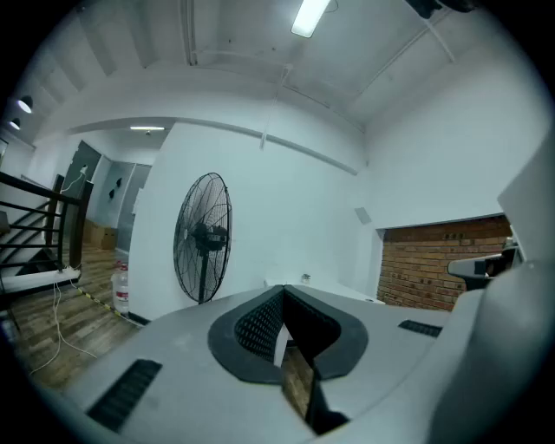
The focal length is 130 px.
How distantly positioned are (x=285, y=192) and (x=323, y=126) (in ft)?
3.460

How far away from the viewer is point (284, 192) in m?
1.187

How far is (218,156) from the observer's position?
3.449 ft

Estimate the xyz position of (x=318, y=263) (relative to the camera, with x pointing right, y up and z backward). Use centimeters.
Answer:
(37.7, -39.6, -120.0)

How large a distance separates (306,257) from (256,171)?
92.1 centimetres

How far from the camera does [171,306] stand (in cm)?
78.2

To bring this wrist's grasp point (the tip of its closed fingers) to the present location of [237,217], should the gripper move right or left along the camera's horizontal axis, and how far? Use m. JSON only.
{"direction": "left", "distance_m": 0.356}

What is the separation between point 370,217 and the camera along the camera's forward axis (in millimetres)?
1282

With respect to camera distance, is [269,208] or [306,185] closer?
[269,208]

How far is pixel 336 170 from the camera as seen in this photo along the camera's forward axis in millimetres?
1403

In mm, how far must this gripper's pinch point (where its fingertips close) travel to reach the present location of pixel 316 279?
1230

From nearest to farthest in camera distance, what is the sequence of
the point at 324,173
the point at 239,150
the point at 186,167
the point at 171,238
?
the point at 171,238, the point at 186,167, the point at 239,150, the point at 324,173

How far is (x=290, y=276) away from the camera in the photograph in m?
1.108

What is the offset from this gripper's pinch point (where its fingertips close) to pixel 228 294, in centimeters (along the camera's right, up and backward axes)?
(-42.2, -53.6, -83.7)

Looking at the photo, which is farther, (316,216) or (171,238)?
(316,216)

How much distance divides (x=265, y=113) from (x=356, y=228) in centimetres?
165.0

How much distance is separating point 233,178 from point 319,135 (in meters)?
1.095

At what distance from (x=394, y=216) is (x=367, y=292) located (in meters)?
0.856

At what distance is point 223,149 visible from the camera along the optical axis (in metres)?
1.068

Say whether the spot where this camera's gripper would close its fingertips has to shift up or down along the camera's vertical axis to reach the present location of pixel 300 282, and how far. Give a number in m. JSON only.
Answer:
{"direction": "down", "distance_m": 0.489}

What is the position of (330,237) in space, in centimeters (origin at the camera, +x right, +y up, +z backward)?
(52.1, -15.3, -127.2)

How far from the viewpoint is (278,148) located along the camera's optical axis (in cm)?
122.3

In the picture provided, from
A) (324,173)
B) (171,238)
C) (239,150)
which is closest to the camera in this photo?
(171,238)

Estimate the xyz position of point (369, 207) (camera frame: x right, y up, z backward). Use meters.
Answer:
(1.017, 0.163, -1.300)

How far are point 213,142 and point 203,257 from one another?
40.79 inches

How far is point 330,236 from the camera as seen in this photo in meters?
1.274
